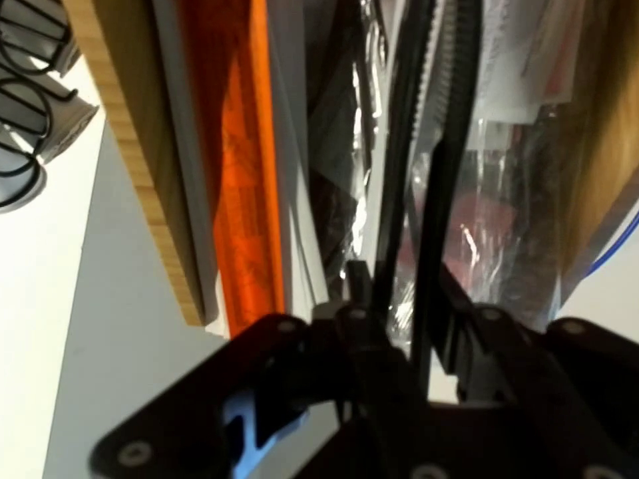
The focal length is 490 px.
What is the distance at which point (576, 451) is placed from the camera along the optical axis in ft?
0.245

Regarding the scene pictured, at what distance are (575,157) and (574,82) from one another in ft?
0.093

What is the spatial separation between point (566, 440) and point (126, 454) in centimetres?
7.0

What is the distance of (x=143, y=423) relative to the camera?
87 mm

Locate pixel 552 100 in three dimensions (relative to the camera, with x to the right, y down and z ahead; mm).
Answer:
(83, -50, 178)

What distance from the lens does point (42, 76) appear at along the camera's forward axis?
275mm

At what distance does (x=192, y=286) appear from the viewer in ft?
0.731

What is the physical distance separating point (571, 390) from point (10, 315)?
2.222 ft

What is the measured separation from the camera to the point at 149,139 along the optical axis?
162 mm

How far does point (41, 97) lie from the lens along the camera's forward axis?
27.0 cm

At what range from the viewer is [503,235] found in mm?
204

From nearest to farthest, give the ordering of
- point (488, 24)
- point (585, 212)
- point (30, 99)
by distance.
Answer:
point (488, 24), point (585, 212), point (30, 99)

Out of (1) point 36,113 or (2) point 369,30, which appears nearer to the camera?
(2) point 369,30

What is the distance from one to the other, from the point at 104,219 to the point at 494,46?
0.550 m

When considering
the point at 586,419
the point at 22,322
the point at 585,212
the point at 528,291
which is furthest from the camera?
the point at 22,322

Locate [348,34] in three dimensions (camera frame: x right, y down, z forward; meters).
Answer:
(0.010, -0.072, 0.172)

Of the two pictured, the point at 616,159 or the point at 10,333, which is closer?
the point at 616,159

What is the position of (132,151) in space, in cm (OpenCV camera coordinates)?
(-6.0, -2.9, 15.7)

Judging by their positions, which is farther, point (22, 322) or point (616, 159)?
point (22, 322)

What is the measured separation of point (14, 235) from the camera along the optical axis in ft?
2.102

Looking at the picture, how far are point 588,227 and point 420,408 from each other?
130 millimetres

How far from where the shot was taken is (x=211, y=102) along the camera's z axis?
168 millimetres
